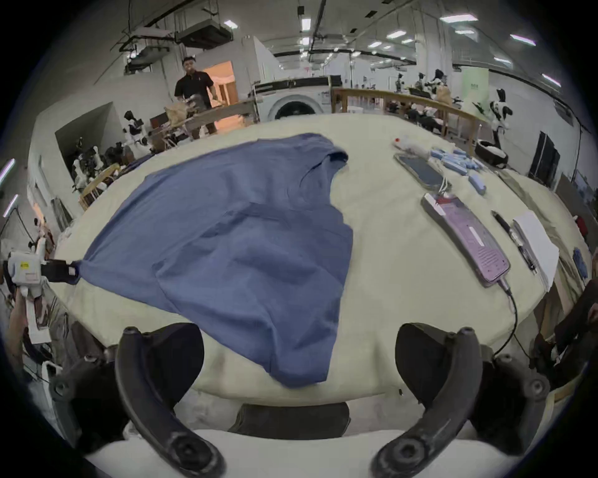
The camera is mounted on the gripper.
- How far from the camera would you say the surface at column 339, row 257 is (cm)? Tell me briefly.
- The surface at column 339, row 257 appears at a camera distance of 16.5 centimetres.
- The surface at column 354, row 209 is less than 10 centimetres from camera, true?
- no
- The surface at column 373, row 377 further away than the surface at column 396, row 251?
- no
- Please tell me the depth of the surface at column 337, row 168 as seen from the camera. (in cm) Tell me briefly.
- From the viewpoint of this photo, the surface at column 337, row 168 is 30.2 centimetres away.
